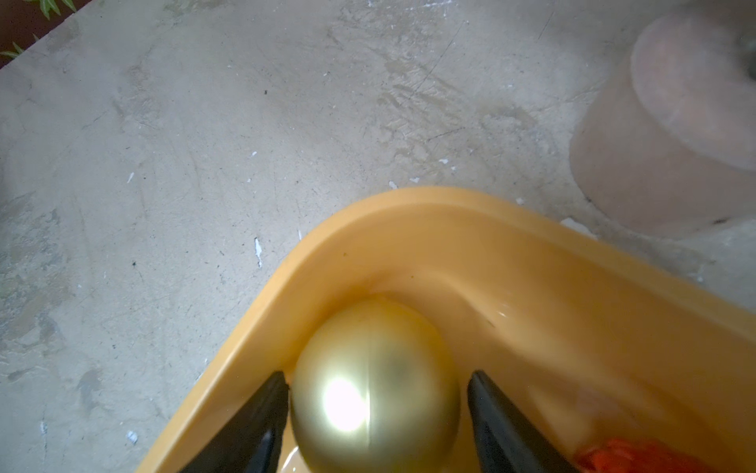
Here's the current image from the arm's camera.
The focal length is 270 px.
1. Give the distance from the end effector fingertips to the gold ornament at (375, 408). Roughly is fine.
It measures 2 cm.
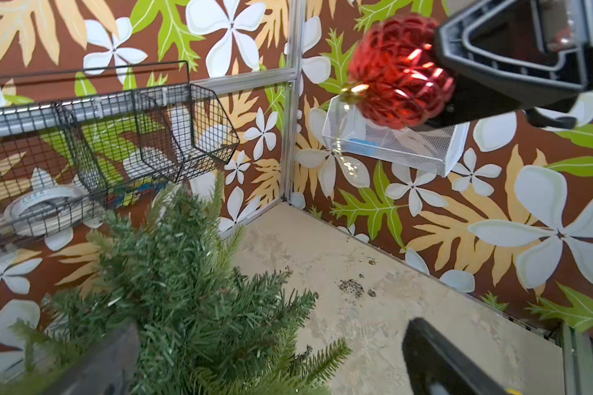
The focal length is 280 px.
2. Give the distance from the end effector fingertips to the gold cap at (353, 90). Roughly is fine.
It measures 11 cm.
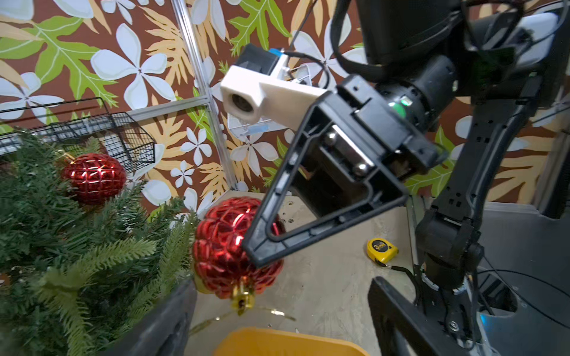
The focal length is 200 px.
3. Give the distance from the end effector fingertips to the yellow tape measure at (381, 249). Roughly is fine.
It measures 44 cm.
